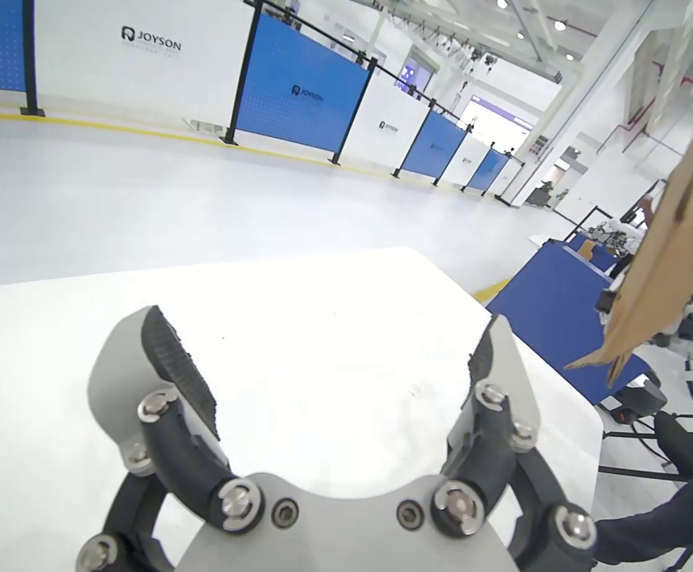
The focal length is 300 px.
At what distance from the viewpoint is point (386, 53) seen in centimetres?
511.0

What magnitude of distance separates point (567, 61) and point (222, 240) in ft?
21.52

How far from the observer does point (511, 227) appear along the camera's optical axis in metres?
5.32

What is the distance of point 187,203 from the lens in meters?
1.72

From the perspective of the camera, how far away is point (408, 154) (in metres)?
4.38

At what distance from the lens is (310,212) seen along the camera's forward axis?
234.4 cm

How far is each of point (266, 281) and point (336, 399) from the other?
212 millimetres

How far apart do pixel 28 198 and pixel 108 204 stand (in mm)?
306

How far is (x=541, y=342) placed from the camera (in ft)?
4.33

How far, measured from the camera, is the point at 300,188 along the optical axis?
2.62m

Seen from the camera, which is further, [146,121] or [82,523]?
[146,121]

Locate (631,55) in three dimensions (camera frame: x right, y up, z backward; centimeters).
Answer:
(432.5, 352.5, -421.4)

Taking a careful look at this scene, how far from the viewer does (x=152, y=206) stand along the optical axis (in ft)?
5.11

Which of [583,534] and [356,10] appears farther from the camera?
[356,10]

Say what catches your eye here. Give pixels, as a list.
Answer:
- carton [677,236]

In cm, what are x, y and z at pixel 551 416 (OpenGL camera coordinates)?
(36.8, -23.3, -50.3)

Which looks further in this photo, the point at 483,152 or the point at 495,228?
the point at 483,152

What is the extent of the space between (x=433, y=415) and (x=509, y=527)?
0.483 feet
